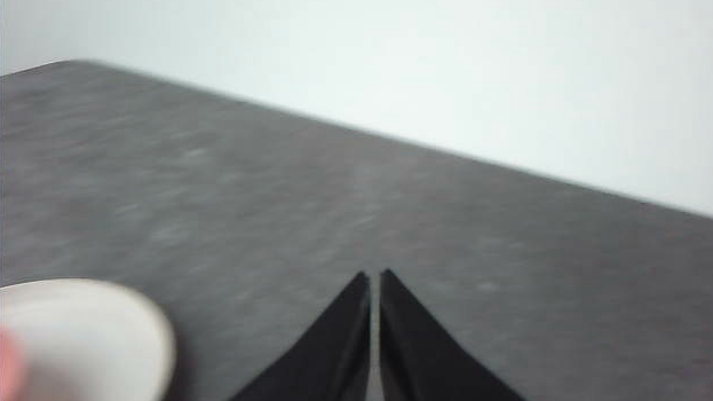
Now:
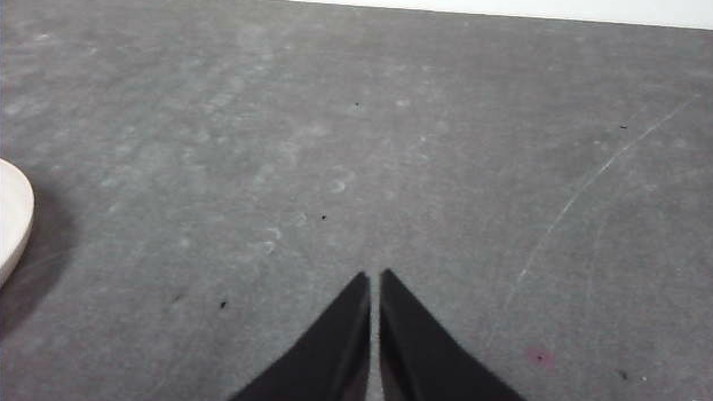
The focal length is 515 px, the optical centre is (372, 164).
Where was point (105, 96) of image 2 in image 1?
[237, 231]
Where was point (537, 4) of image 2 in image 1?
[639, 187]
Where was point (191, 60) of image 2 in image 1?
[310, 199]
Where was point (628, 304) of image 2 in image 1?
out of view
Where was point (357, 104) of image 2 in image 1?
[448, 281]
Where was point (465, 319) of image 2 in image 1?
out of view
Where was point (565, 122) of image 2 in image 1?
[648, 344]
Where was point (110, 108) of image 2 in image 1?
[239, 245]
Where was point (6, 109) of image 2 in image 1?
[154, 234]
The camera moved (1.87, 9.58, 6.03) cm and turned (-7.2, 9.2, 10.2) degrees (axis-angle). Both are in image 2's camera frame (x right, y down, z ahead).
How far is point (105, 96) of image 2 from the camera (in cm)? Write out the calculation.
In image 1: (237, 231)
Lens distortion: small
Corrected for the turn = (237, 231) rotated by (7.2, -9.2, -10.2) degrees = (156, 199)
Shift in y = 199 - 96 = 103 px
Pixels from centre = 199 - 164 = 35 px
Depth = (focal length · move down - pixels from centre · move ahead) / shift = (515 · 9.58 - 35 · 6.03) / 103 = (4933.7 - 211.05) / 103 = 4722.65 / 103 = 45.9 cm
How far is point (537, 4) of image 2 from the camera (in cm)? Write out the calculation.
In image 1: (639, 187)
Lens distortion: small
Corrected for the turn = (639, 187) rotated by (7.2, -9.2, -10.2) degrees = (538, 85)
Shift in y = 85 - 4 = 81 px
Pixels from centre = 85 - 164 = -79 px
Depth = (focal length · move down - pixels from centre · move ahead) / shift = (515 · 9.58 - (-79) · 6.03) / 81 = (4933.7 - (-476.37)) / 81 = 5410.07 / 81 = 66.8 cm
